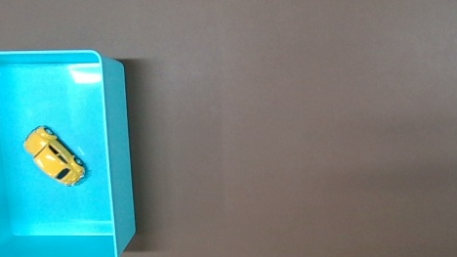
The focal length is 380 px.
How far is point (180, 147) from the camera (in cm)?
64.5
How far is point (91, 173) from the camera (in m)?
0.653
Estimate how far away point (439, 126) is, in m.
0.639
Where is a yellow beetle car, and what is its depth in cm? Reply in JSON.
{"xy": [55, 159], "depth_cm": 61.1}
